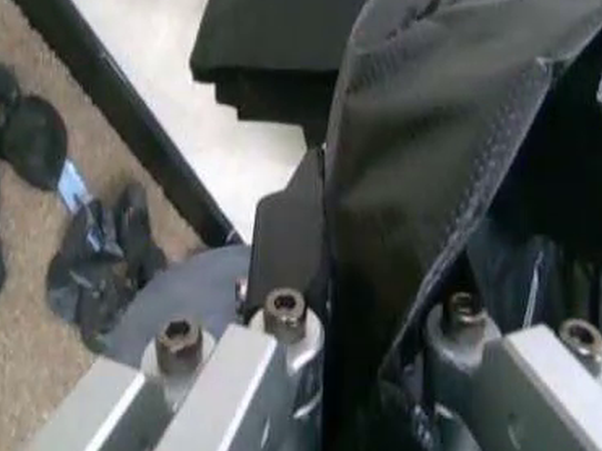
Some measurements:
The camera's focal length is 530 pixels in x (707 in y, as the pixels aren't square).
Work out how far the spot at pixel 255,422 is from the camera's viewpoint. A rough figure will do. Approximately 7 centimetres.
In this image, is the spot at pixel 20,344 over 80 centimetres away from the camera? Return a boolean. False
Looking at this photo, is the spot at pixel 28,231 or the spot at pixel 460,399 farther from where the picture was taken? The spot at pixel 28,231.
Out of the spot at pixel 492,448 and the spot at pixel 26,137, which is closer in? The spot at pixel 492,448.
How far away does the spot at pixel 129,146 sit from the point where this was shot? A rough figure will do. Approximately 55 centimetres.
